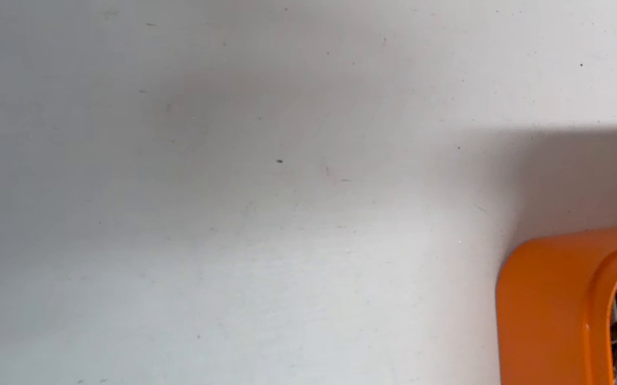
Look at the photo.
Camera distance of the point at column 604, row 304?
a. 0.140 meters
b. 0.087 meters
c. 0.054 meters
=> a
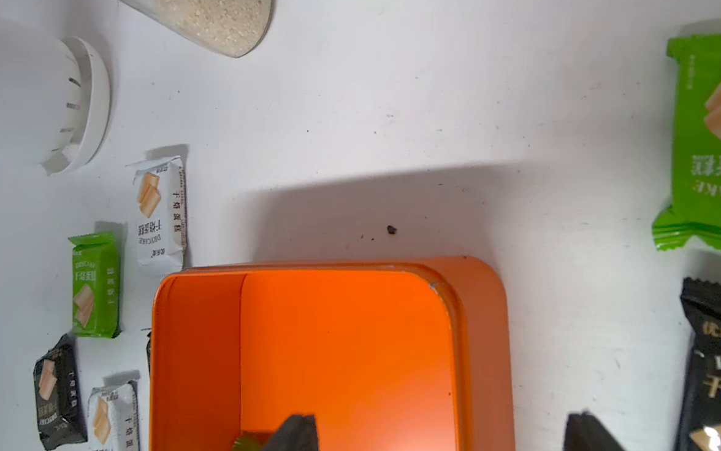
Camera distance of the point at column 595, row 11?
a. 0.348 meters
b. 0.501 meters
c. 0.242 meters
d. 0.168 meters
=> d
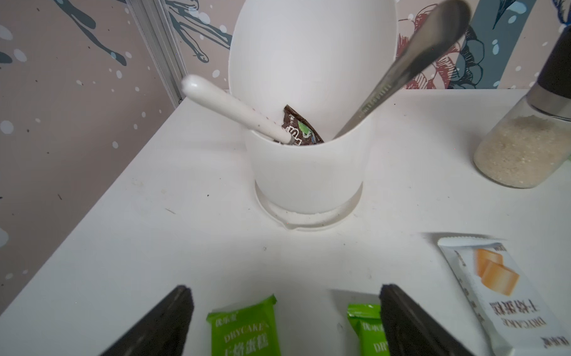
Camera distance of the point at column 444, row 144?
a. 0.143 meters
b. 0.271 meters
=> b
